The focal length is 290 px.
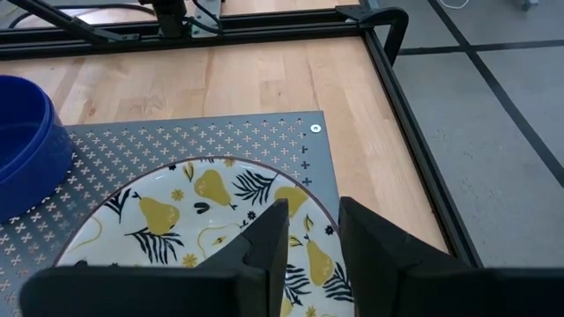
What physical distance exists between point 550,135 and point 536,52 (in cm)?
74.9

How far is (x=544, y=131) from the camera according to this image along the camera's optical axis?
149.8 cm

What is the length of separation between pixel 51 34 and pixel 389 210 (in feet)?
2.25

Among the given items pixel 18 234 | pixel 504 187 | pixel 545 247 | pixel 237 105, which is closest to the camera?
pixel 18 234

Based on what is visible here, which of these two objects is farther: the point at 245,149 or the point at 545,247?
the point at 545,247

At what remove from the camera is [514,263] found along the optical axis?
1.12m

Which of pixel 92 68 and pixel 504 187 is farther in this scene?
pixel 504 187

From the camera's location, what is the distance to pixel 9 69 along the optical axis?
20.53 inches

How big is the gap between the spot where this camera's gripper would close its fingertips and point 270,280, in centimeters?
4.8

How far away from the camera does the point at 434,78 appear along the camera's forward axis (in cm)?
175.4

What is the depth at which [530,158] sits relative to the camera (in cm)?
140.4

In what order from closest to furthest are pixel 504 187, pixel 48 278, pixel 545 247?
pixel 48 278 → pixel 545 247 → pixel 504 187

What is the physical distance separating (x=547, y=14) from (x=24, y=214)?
3.08 metres

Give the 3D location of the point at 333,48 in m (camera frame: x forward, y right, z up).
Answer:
(0.537, 0.095, 0.212)

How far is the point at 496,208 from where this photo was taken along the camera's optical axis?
1.26 m

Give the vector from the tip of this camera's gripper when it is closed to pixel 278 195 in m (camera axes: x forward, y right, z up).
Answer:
(0.042, -0.013, 0.001)

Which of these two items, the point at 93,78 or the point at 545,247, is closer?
the point at 93,78

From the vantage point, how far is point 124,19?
0.60 m

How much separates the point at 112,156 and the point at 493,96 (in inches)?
79.16

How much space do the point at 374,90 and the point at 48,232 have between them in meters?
0.45

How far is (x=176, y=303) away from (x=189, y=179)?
11.7cm

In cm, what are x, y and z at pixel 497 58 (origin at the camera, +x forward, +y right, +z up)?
(185.0, 140.5, 67.5)

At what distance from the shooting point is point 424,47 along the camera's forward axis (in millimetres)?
1937

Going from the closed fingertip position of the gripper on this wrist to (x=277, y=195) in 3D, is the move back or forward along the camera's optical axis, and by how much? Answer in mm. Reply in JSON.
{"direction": "forward", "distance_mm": 42}

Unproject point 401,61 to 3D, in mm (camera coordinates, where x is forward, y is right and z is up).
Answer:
(1854, 773, 655)

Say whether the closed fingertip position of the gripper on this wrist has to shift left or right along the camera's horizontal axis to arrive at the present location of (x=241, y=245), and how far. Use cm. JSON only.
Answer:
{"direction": "left", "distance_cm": 2.1}

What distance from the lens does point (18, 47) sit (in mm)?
536
